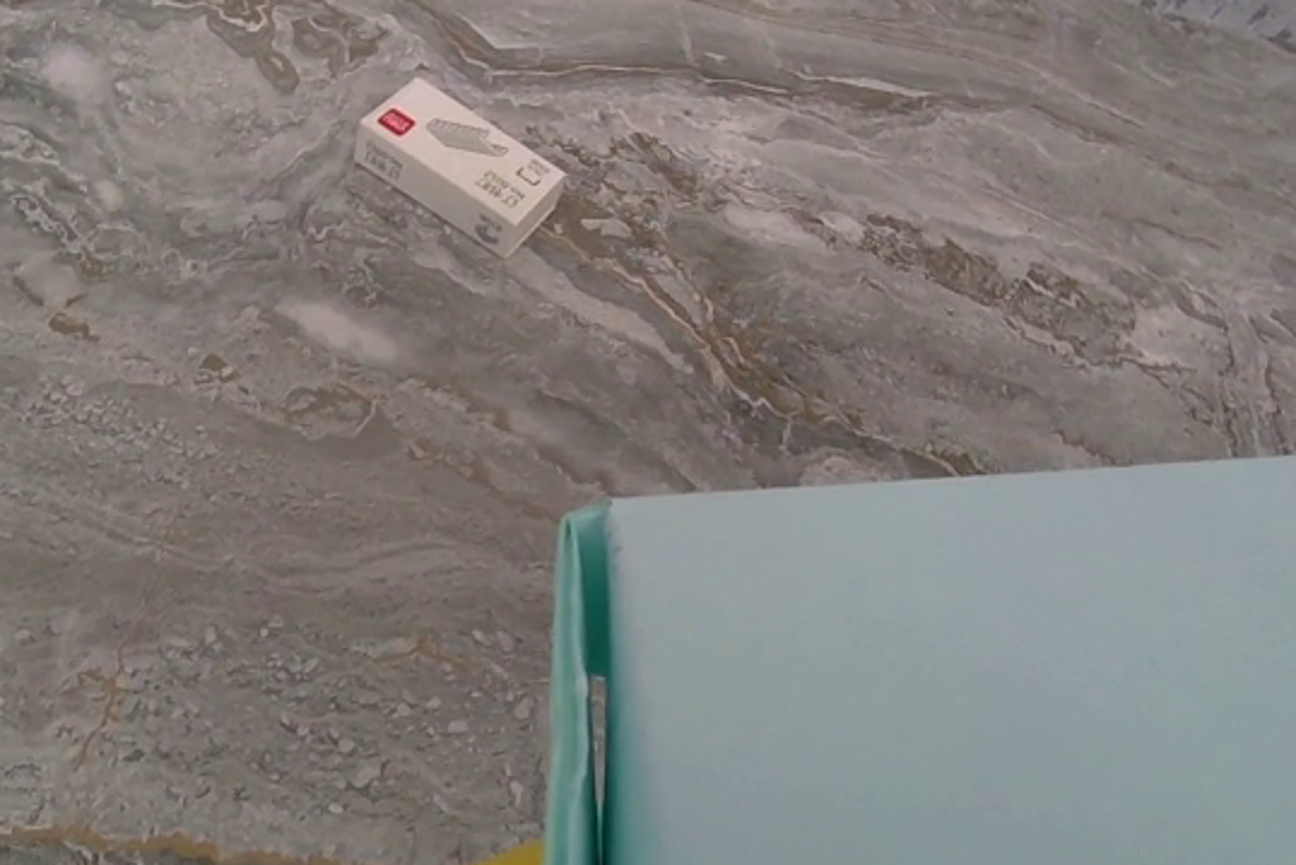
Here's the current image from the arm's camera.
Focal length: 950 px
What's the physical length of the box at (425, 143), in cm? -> Maybe 5.6 centimetres.
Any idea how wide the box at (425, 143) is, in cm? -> Just about 3.3 centimetres.
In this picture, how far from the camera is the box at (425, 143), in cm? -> 27.2 centimetres or so.
